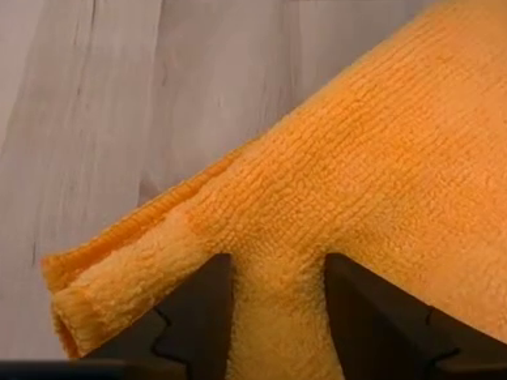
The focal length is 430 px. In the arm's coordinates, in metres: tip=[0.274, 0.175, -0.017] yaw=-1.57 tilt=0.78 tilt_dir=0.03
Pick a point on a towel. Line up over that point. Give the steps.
Towel: at (273, 303)
Going straight down, the gripper lands at: (285, 270)
Offset right in the image ≈ -0.004 m
Offset up in the image ≈ -0.008 m
Image right, in the arm's axes = (cos(yaw), sin(yaw)) = (cos(-1.57), sin(-1.57)) = (0.001, -1.000)
Image up, in the arm's axes = (-sin(yaw), cos(yaw)) = (1.000, 0.001)
Move = offset right · image right + offset up · image up = -0.004 · (0.001, -1.000) + (-0.008) · (1.000, 0.001) = (-0.008, 0.004) m
New position = tip + move = (0.274, 0.175) + (-0.008, 0.004) = (0.266, 0.179) m
Length of the move = √((-0.008)² + 0.004²) = 0.009 m
Lined up before moving (within 0.02 m)? 0.009 < 0.02, so yes
